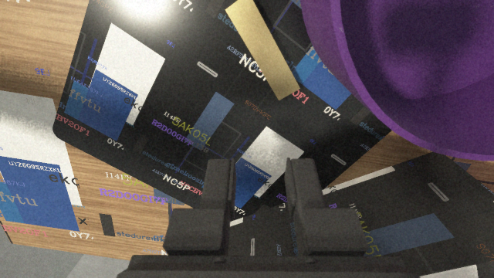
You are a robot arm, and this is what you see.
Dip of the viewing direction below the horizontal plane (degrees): 61
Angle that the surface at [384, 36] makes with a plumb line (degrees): 90
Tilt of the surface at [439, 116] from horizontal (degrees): 89
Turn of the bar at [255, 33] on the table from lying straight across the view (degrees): 57
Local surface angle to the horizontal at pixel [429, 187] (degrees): 90
